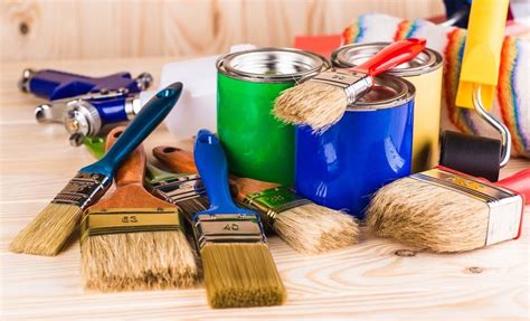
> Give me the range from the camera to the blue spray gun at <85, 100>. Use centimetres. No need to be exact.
149
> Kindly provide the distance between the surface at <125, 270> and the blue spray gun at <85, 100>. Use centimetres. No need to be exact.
36
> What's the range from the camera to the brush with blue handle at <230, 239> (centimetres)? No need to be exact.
119
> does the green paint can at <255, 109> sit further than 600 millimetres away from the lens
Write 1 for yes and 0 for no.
1
